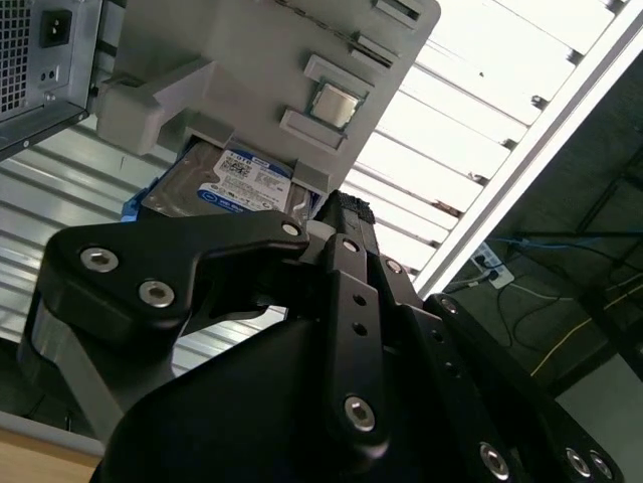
Find the depth of pixel [173, 168]. In cm, please. Leave out the unit.
27.3

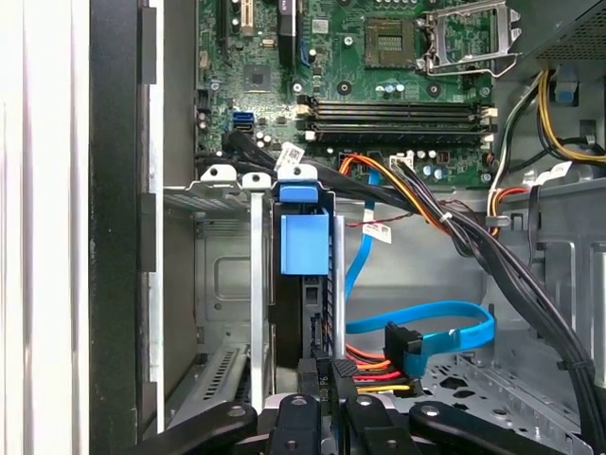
Find the depth of the disk at [301, 284]. In cm, please. Leave out the unit.
16.9

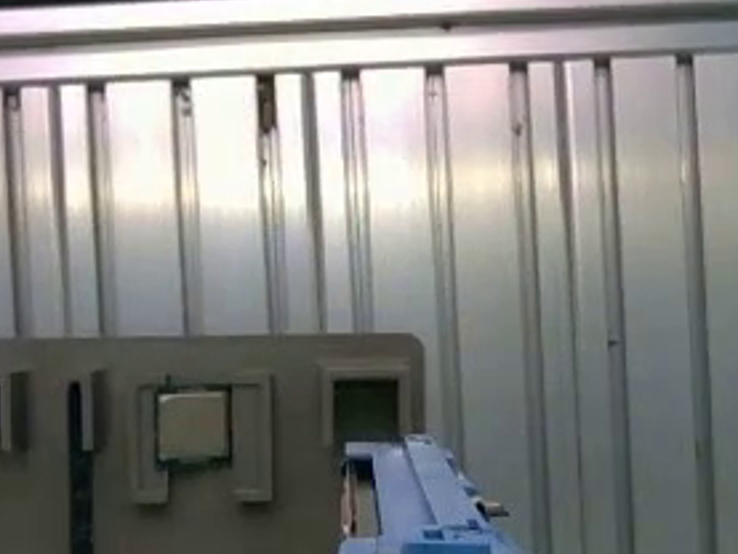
Find the depth of the grey parts fixture at [195, 520]. In cm, please. Leave out the unit.
48.7

